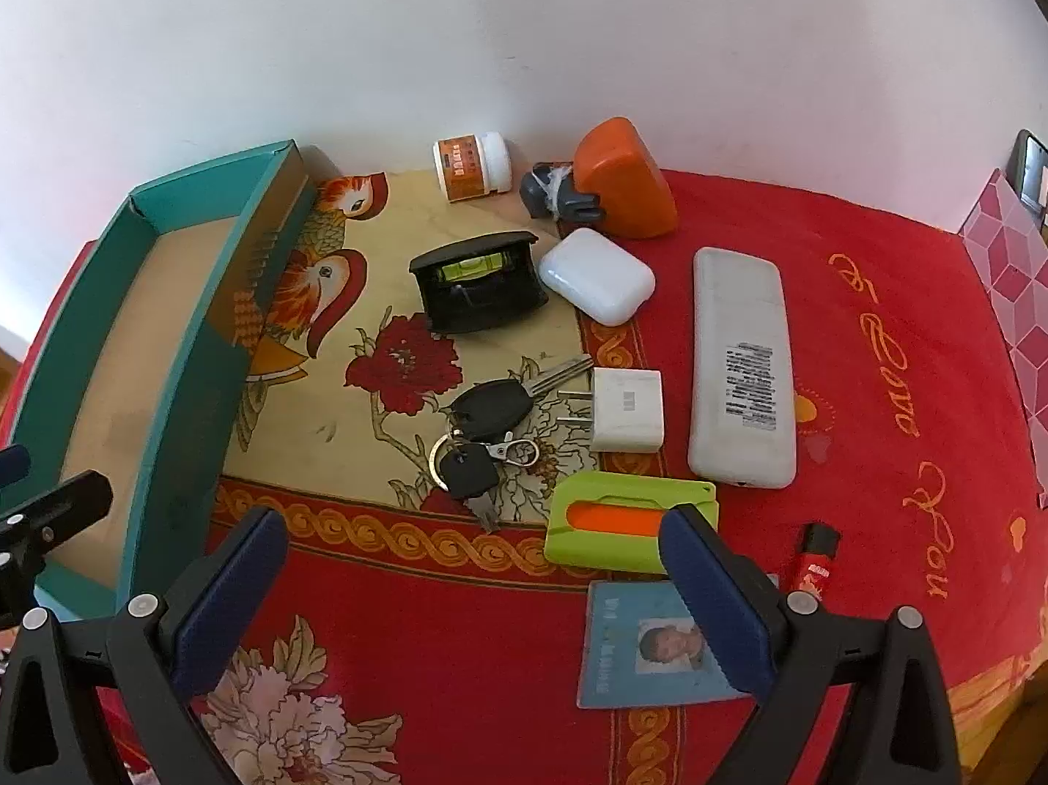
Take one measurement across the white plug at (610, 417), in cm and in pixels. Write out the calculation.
Actual size ≈ 3.5 cm
Opposite edges: (609, 451), (612, 368)
Apparent size = √((612 - 609)² + (451 - 368)²) = 83 px
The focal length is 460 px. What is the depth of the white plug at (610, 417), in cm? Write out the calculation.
Depth = focal length × actual size / apparent size = 460 × 3.5 / 83 = 19.4 cm
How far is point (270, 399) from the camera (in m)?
0.23
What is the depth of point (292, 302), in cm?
25.9
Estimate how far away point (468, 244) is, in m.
0.21
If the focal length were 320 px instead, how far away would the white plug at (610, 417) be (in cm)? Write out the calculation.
Depth = focal length × actual size / apparent size = 320 × 3.5 / 83 = 13.5 cm
